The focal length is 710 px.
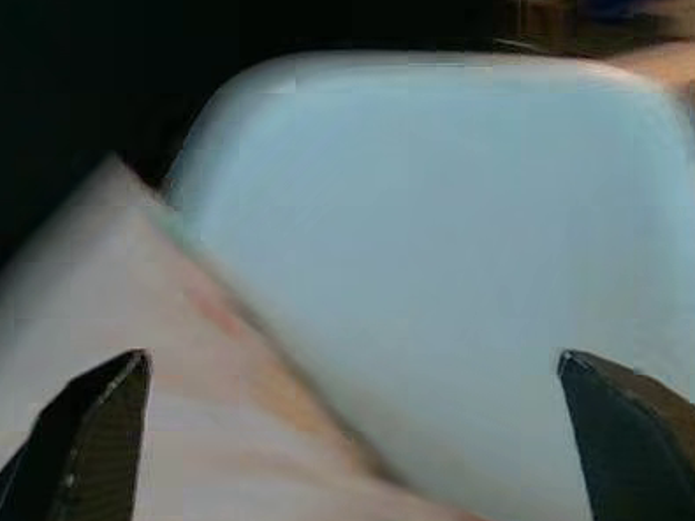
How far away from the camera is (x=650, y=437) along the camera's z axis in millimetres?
87

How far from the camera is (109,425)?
0.288 ft

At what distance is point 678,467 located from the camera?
0.265 ft

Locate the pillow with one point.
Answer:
(243,511)

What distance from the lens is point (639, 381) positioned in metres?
0.10

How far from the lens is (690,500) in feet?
0.26

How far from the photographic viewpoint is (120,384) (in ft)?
0.31

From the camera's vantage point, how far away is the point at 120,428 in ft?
0.30
